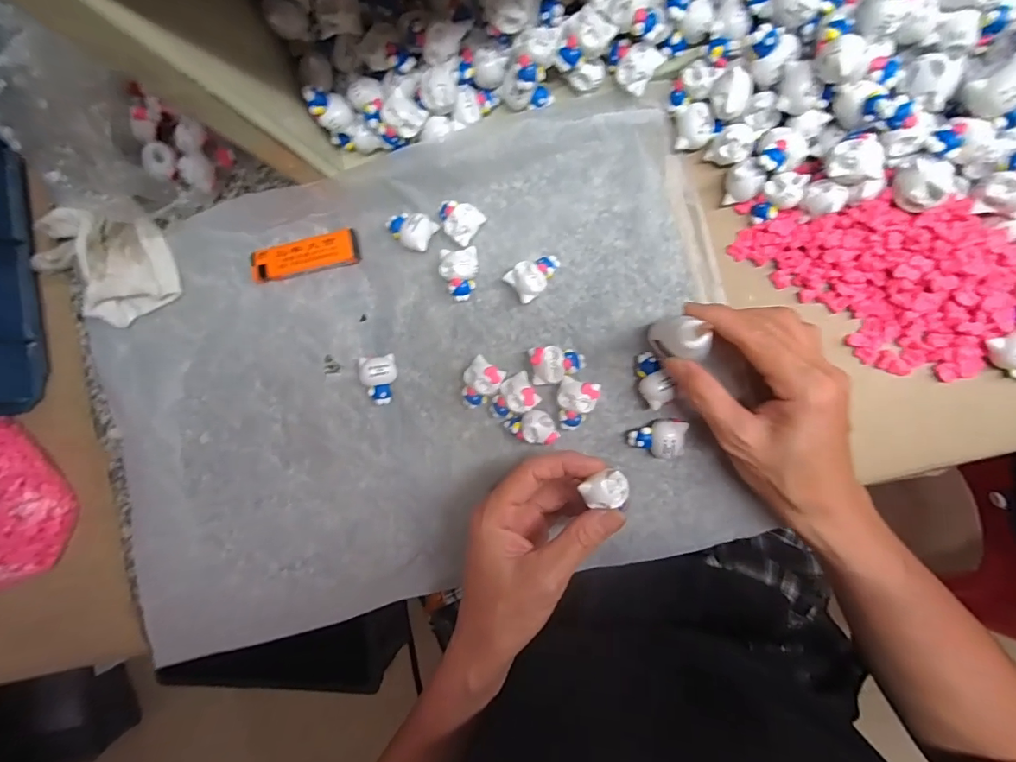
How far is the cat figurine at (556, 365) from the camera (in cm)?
32.4
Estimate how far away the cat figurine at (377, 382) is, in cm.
34.4
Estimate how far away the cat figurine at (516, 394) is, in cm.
33.0
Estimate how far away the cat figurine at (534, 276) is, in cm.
32.7
